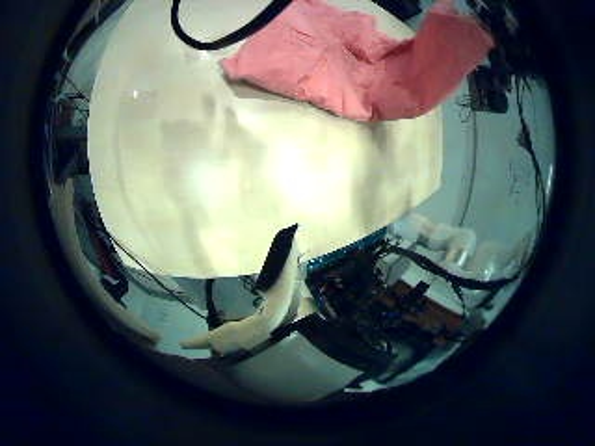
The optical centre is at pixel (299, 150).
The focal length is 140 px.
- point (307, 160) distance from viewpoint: 24.7 cm
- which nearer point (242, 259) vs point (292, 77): Point (292, 77)
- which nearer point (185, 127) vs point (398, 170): Point (185, 127)
